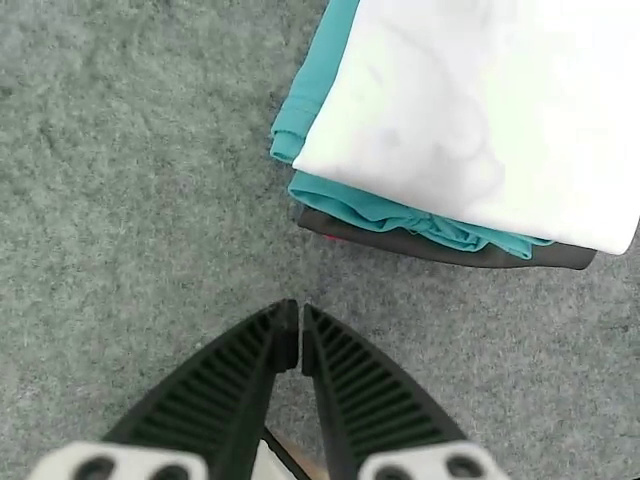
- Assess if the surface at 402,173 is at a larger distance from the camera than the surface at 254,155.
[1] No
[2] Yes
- 1
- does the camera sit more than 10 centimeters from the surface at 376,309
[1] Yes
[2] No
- 1
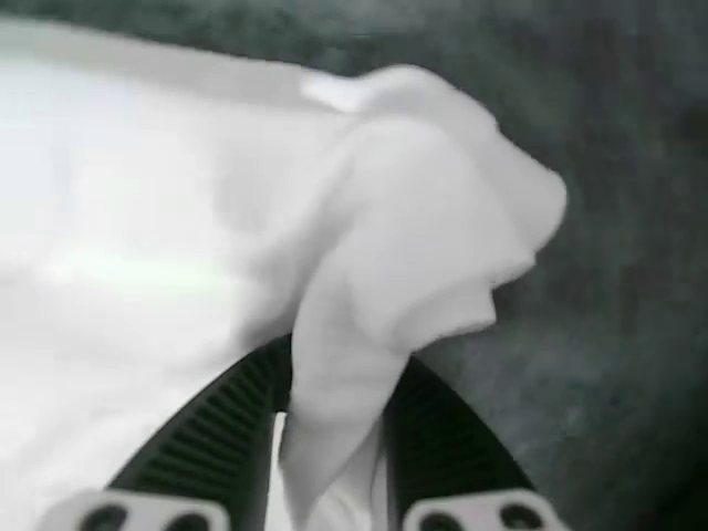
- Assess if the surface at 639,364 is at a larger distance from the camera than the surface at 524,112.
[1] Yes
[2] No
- 1
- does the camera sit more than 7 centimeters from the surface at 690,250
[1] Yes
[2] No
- 1
